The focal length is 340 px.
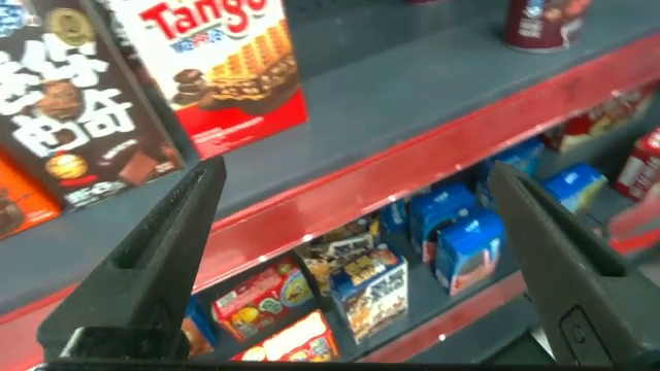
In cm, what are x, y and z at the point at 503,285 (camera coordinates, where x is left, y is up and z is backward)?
(-31.1, -17.1, -60.7)

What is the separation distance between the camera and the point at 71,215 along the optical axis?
0.856 feet

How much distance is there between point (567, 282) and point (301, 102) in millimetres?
236

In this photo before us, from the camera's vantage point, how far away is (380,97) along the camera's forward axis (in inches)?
12.14

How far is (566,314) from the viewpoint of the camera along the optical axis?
8.2cm

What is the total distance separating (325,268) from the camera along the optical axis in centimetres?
54.7

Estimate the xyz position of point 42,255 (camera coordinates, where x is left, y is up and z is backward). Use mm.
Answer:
(198, -45, -237)

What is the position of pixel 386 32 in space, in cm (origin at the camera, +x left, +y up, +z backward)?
(-6.8, 18.6, -40.4)

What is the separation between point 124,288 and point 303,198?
0.570 ft

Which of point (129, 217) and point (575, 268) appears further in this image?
point (129, 217)

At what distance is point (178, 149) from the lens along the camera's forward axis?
28.4 cm

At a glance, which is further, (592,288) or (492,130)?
(492,130)

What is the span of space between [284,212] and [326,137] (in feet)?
0.244

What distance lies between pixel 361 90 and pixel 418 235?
364 millimetres

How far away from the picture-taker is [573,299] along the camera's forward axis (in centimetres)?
7.9

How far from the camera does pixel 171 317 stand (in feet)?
0.280

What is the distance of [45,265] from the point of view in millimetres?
230

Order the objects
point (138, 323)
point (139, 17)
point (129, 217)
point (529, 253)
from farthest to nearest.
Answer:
point (129, 217) → point (139, 17) → point (529, 253) → point (138, 323)

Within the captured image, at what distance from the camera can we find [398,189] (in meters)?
0.271

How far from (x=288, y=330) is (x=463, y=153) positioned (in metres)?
0.360

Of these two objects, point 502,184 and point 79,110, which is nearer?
point 502,184

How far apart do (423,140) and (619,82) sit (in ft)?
0.716

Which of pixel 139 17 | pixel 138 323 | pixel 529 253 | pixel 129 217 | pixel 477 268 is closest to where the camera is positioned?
pixel 138 323
